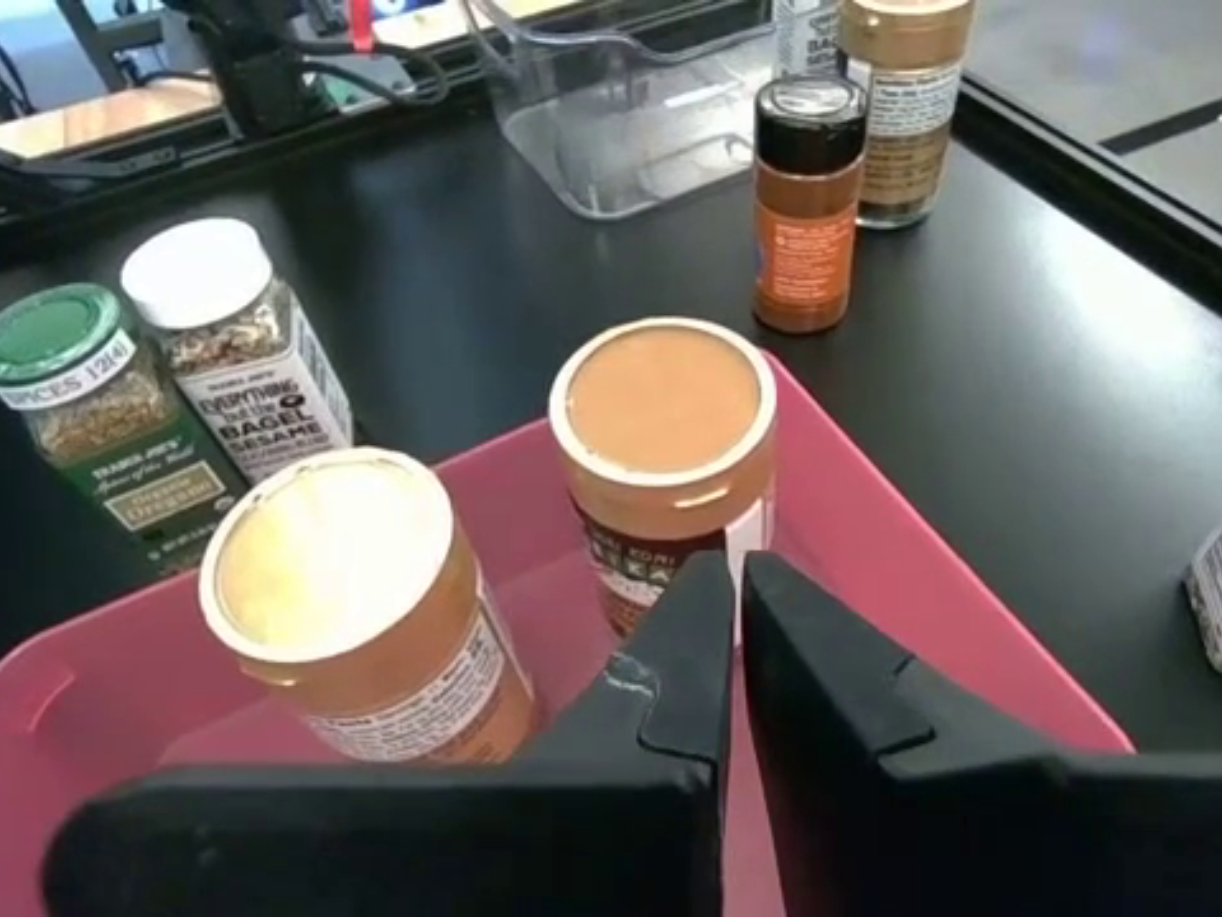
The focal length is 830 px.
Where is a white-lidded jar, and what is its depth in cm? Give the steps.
Location: (238, 345)
Endpoints: (177, 381), (301, 311)
Apparent span = √((301 - 177)² + (381 - 311)²) = 142 px
Real span ≈ 4.8 cm
Distance = focal length × real span / apparent span = 830 × 4.8 / 142 = 28.1 cm
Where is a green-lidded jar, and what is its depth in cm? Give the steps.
Location: (87, 406)
Endpoints: (57, 469), (168, 380)
Apparent span = √((168 - 57)² + (469 - 380)²) = 142 px
Real span ≈ 4.5 cm
Distance = focal length × real span / apparent span = 830 × 4.5 / 142 = 26.3 cm
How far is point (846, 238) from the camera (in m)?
0.354
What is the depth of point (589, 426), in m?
0.209
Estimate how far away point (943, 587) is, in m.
0.234
